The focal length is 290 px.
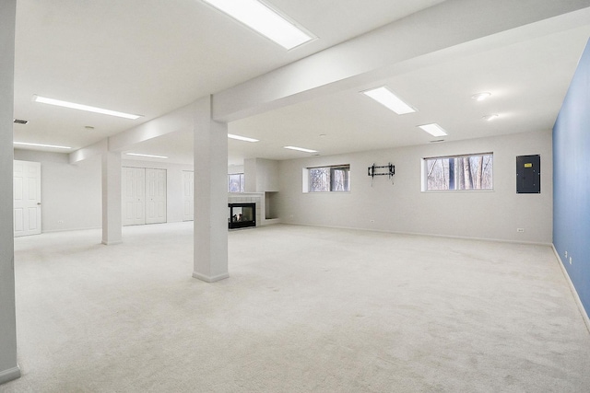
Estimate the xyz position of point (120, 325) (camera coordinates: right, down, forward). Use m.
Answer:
(-1.61, 1.19, 2.67)

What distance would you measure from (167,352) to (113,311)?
1.21 meters

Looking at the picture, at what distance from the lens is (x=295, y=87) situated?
304cm

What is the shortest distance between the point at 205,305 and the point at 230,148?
662 cm

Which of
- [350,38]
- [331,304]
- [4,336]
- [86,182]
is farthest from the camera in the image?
[86,182]

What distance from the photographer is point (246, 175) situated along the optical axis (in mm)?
11500

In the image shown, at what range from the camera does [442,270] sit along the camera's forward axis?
14.8 feet

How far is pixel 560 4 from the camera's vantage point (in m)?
1.70

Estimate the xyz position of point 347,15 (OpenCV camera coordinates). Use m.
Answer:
(0.40, -1.41, 2.25)

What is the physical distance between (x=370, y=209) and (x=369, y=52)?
293 inches

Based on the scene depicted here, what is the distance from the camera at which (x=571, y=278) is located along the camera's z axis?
12.1ft

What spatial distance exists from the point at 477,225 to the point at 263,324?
6924 millimetres

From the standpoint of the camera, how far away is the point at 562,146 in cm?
453

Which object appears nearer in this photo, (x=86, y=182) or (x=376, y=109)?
(x=376, y=109)

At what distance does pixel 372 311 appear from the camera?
9.66ft

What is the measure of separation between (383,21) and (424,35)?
1.19ft

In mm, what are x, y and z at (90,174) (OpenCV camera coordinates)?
(-7402, -802, 10516)

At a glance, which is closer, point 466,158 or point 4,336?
point 4,336

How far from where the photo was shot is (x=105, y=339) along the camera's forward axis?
7.92 feet

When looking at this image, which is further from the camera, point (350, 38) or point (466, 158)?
point (466, 158)

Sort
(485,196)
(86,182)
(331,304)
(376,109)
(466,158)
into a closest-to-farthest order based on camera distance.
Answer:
(331,304), (376,109), (485,196), (466,158), (86,182)

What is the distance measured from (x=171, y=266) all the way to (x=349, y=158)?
697 cm

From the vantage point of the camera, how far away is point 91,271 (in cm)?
460
